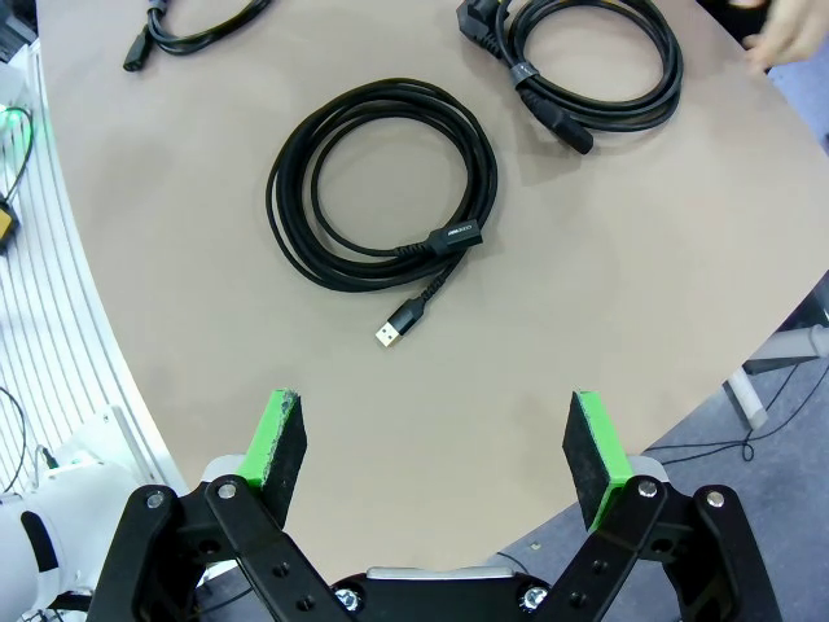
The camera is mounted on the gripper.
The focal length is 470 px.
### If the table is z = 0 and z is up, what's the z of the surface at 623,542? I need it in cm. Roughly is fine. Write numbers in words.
twenty-two centimetres

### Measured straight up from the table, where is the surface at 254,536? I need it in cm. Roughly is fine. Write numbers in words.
twenty-three centimetres

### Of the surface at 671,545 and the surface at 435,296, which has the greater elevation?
the surface at 671,545

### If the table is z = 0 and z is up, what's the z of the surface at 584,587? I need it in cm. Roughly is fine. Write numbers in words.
twenty-three centimetres

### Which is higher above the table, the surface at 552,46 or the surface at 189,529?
the surface at 189,529

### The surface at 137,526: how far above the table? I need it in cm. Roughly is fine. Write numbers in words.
twenty-three centimetres

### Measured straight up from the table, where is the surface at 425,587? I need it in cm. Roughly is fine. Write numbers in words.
twenty-three centimetres

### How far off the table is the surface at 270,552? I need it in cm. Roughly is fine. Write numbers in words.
twenty-three centimetres

